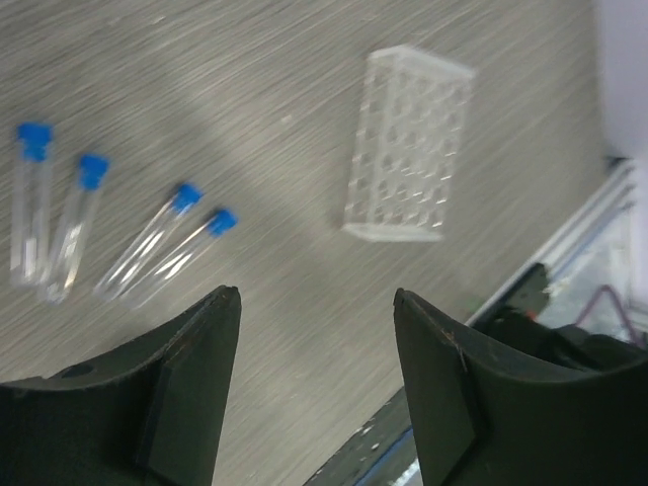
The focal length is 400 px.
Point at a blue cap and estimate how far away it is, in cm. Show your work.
Position in the image: (34, 136)
Endpoints: (34, 123), (34, 161)
Size in the image = 161 - 123 = 38 px
Actual size ≈ 1.9 cm
Depth = focal length × actual size / size in the image = 400 × 1.9 / 38 = 20.0 cm
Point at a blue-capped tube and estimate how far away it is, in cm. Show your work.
Position in the image: (167, 220)
Endpoints: (102, 297), (194, 187)
Size in the image = √((194 - 102)² + (297 - 187)²) = 143 px
Actual size ≈ 8.5 cm
Depth = focal length × actual size / size in the image = 400 × 8.5 / 143 = 23.8 cm
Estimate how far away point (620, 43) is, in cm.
44.7
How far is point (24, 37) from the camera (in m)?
0.186
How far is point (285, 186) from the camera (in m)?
0.278
